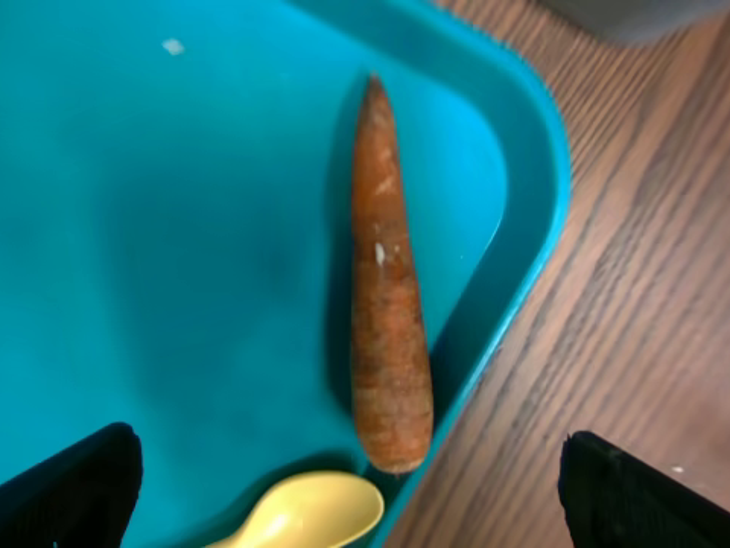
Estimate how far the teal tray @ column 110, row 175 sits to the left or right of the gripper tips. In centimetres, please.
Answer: left: 7.5
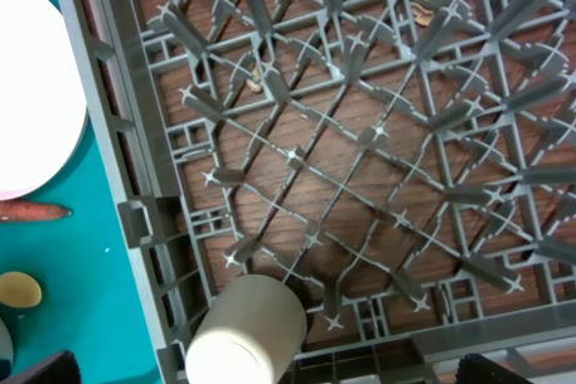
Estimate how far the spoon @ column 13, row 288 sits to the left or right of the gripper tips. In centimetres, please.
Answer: left: 23.1
